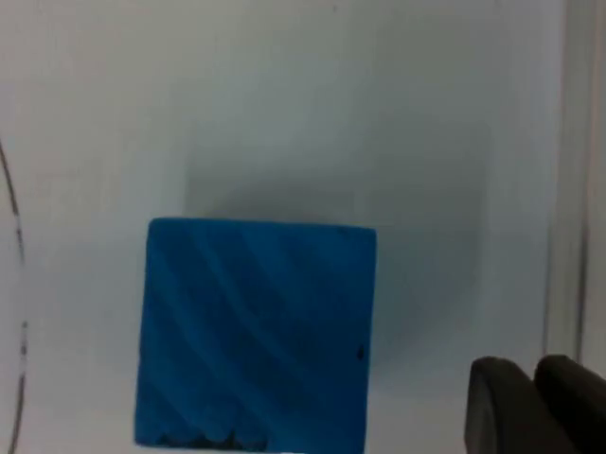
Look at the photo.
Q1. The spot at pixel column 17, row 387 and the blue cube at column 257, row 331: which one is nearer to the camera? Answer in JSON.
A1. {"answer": "blue cube at column 257, row 331"}

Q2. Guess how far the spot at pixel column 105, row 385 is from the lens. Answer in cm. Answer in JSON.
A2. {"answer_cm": 17.3}

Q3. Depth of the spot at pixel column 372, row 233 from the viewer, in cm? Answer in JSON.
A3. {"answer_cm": 12.4}

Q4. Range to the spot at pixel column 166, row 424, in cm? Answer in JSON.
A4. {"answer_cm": 12.1}

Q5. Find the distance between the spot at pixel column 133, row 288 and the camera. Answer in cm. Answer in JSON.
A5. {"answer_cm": 17.4}

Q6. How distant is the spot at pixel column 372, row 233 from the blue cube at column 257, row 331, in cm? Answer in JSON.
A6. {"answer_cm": 3.2}

